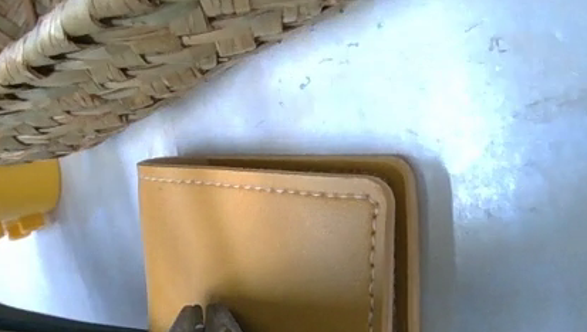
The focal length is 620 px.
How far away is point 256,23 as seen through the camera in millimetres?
101

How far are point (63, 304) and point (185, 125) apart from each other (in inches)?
4.34

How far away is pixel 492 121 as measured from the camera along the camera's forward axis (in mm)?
101

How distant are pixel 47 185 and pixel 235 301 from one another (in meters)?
0.11

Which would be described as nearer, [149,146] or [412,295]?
[412,295]

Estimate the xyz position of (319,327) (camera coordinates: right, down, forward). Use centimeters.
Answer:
(0.5, 3.1, 11.7)

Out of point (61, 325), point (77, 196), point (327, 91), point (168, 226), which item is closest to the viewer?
point (327, 91)

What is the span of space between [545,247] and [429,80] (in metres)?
0.03

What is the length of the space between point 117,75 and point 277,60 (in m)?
0.03

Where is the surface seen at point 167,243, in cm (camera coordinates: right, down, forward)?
(-3.1, 1.9, 14.7)

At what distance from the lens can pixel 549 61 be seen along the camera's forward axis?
0.09 metres

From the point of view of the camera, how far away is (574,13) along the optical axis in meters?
0.09

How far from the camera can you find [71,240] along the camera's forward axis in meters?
0.20

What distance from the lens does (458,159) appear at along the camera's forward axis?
0.346 feet

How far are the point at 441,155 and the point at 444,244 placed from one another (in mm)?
16

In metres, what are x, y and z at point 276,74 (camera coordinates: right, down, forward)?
(-0.004, -0.018, 0.129)

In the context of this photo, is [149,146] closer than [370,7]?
No

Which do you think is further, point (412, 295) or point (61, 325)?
point (61, 325)

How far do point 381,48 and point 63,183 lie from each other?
134mm

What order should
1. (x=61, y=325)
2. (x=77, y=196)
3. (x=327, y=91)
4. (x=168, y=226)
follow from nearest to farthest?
(x=327, y=91)
(x=168, y=226)
(x=61, y=325)
(x=77, y=196)

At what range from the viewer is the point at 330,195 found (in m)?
0.11

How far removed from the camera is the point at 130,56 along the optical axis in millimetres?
100

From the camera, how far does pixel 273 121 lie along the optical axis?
0.13 meters
